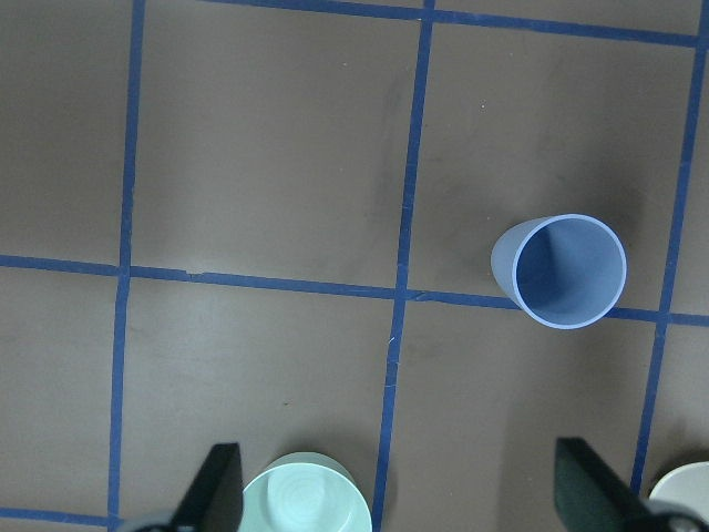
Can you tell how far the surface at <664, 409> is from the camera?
around 46.9 centimeters

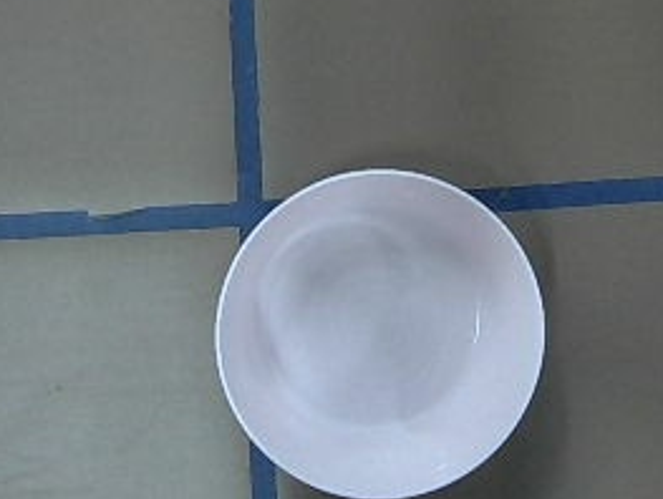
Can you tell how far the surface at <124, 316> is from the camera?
around 46.9 centimeters

